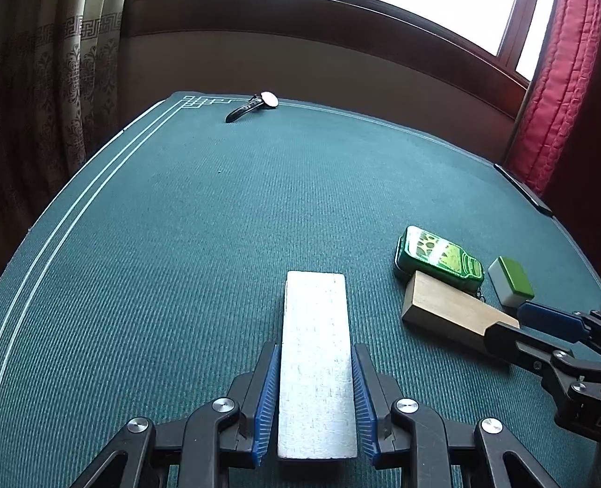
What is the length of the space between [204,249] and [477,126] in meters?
0.789

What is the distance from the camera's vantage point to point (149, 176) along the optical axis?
0.223 m

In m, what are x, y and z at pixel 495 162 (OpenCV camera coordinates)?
(0.574, -0.261, 0.697)

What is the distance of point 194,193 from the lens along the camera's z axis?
212 millimetres

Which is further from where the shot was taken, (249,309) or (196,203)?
(196,203)

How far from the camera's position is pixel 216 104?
0.401 meters

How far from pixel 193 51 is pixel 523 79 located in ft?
3.236

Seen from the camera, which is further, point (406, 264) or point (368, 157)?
point (368, 157)

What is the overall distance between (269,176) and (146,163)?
120 mm

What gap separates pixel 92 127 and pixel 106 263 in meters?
0.624

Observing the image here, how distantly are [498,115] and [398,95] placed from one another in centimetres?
31.3

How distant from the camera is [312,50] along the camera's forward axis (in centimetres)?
54.4

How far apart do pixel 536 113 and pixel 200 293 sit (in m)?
0.809

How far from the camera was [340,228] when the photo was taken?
211mm

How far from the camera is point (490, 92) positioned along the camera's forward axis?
580 millimetres

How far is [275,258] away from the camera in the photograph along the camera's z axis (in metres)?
0.176

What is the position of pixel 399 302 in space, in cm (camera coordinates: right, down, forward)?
(6.1, 3.5, 16.8)

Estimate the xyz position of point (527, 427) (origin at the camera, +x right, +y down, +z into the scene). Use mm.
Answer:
(142, 110, 110)

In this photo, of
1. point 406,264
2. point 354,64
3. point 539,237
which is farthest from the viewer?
point 354,64

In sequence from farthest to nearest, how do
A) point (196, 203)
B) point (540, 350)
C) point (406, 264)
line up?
point (196, 203) > point (406, 264) > point (540, 350)

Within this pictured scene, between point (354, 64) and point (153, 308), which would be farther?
point (354, 64)

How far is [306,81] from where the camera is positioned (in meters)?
0.588

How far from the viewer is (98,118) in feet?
1.748
